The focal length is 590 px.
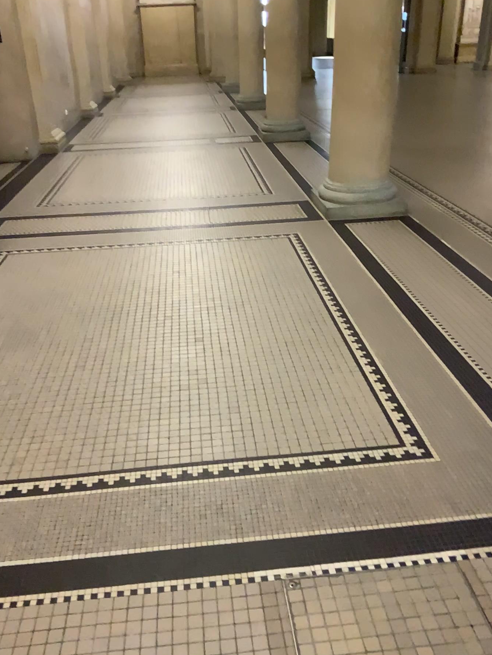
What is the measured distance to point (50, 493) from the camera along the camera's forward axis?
2.15 metres

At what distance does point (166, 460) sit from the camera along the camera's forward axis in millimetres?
2306

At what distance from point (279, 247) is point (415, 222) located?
4.22ft

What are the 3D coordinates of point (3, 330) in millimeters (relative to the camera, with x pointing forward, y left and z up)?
(3396, 1413, -18)

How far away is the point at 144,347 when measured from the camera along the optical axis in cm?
315

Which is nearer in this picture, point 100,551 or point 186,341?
point 100,551

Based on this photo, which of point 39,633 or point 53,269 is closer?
point 39,633

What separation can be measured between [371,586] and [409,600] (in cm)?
11

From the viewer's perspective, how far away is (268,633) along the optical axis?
1.63 metres

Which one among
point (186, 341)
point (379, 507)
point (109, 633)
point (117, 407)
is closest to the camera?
point (109, 633)

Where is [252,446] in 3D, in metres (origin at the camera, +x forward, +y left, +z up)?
(2.37, -0.03, -0.48)

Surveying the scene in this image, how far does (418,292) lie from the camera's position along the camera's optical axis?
3.66 m

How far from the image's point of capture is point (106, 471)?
2.26 meters

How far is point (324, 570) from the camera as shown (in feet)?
5.92

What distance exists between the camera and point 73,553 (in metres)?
1.89

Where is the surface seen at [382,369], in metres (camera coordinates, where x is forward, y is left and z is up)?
(2.86, -0.66, -0.20)

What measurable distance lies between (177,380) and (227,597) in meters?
1.27

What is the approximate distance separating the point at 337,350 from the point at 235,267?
1343 mm

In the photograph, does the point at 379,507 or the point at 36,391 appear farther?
the point at 36,391

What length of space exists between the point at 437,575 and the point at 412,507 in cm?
29

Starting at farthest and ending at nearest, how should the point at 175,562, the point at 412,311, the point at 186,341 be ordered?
the point at 412,311 > the point at 186,341 > the point at 175,562

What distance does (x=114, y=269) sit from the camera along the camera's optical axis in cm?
420

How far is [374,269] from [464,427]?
1782 millimetres
